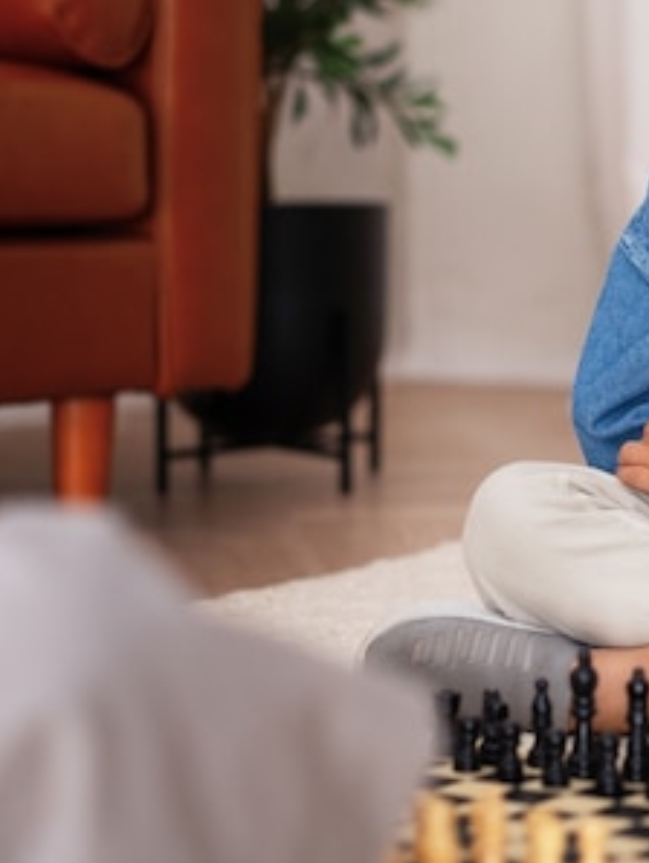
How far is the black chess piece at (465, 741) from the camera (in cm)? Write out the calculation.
Edge pixels: (467, 717), (466, 772)
True size ≈ 3.2 cm
Size in the image = √((467 − 466)² + (772 − 717)²) = 55 px
Focal length ≈ 2230 px
Depth = focal length × true size / size in the image = 2230 × 3.2 / 55 = 129.7 cm
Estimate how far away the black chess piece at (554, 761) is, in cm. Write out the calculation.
Edge pixels: (549, 727), (555, 787)
True size ≈ 3.4 cm
Size in the image = √((555 − 549)² + (787 − 727)²) = 60 px
Depth = focal length × true size / size in the image = 2230 × 3.4 / 60 = 126.4 cm
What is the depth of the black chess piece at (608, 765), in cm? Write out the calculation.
Edge pixels: (612, 734), (608, 797)
True size ≈ 3.4 cm
Size in the image = √((612 − 608)² + (797 − 734)²) = 63 px
Depth = focal length × true size / size in the image = 2230 × 3.4 / 63 = 120.3 cm
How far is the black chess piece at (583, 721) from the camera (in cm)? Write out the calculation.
Edge pixels: (585, 648), (580, 777)
True size ≈ 7.2 cm
Size in the image = √((585 − 580)² + (777 − 648)²) = 129 px
Depth = focal length × true size / size in the image = 2230 × 7.2 / 129 = 124.5 cm
